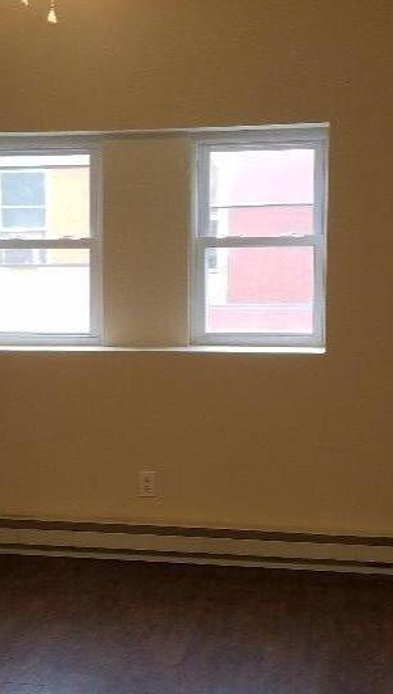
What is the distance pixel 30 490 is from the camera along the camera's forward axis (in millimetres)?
5786

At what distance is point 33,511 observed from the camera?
5777mm

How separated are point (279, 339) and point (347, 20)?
142cm

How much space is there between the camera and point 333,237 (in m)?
5.48

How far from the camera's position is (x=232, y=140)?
5761 mm

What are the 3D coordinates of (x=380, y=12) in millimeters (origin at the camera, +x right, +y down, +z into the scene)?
(769, -1394, 5370)

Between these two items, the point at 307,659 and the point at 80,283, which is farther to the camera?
the point at 80,283

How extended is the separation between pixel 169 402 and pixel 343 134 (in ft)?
4.58

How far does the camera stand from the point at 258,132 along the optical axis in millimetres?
5731

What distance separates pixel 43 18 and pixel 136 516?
2.28 meters

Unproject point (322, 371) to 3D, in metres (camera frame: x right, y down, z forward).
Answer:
(0.56, 0.11, 5.50)

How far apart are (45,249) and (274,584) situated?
77.6 inches

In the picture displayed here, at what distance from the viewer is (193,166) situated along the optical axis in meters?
5.73

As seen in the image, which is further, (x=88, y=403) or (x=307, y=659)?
(x=88, y=403)

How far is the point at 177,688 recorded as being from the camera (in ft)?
13.1

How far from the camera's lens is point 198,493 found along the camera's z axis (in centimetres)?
563

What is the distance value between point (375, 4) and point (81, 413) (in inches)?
85.9

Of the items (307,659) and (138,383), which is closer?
(307,659)

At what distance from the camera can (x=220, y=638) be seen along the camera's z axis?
4523 millimetres

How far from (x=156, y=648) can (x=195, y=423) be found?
143 centimetres

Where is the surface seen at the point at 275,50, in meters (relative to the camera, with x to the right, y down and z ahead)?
(0.34, -1.26, 5.47)
